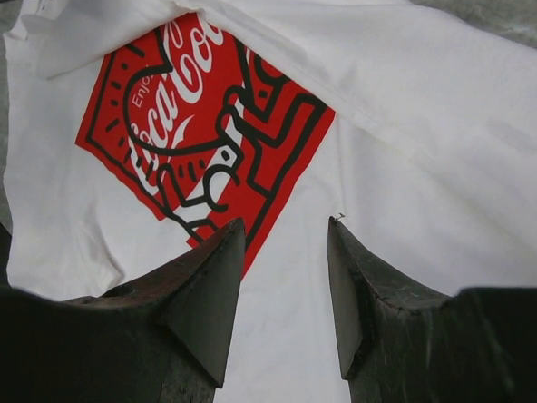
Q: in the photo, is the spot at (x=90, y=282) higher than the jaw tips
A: No.
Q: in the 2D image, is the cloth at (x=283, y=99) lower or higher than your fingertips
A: The cloth at (x=283, y=99) is higher in the 2D image.
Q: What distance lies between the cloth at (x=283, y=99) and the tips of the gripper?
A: 15.1 cm in a straight line.
